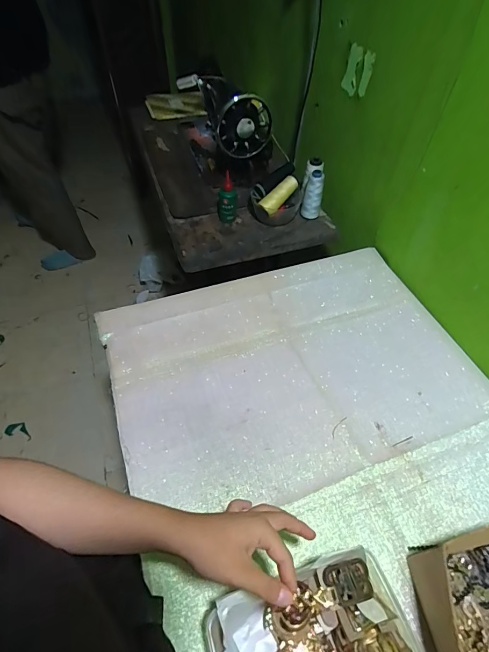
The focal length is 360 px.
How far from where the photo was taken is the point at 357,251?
800mm

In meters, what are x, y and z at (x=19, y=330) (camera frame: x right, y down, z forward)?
(-0.974, 0.020, 1.568)

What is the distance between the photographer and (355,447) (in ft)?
1.775

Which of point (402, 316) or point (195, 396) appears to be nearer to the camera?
point (195, 396)

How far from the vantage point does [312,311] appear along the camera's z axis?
70.5cm

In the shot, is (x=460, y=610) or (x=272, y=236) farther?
(x=272, y=236)

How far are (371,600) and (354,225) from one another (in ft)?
2.289

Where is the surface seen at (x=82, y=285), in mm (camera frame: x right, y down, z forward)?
(-774, -194, 1729)

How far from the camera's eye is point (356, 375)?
61.9 cm

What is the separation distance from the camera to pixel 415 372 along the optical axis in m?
0.617

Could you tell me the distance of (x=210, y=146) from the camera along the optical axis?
1.052 meters

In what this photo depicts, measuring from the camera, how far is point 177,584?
435mm

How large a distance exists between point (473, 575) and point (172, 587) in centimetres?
36.1

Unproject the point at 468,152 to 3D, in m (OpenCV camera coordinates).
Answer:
(0.338, -0.262, 0.545)

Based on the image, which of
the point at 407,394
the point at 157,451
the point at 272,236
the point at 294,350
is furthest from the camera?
the point at 272,236

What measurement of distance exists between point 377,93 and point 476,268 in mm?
401

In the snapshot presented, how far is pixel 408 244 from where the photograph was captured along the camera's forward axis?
68.6 cm

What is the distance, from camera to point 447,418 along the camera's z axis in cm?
56.9

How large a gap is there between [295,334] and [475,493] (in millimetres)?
357

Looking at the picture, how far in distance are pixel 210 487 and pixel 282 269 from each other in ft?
1.460

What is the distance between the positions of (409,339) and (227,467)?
15.60 inches

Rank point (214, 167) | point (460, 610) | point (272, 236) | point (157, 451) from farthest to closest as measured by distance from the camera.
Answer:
point (214, 167), point (272, 236), point (157, 451), point (460, 610)

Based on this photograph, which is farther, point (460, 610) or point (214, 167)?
point (214, 167)
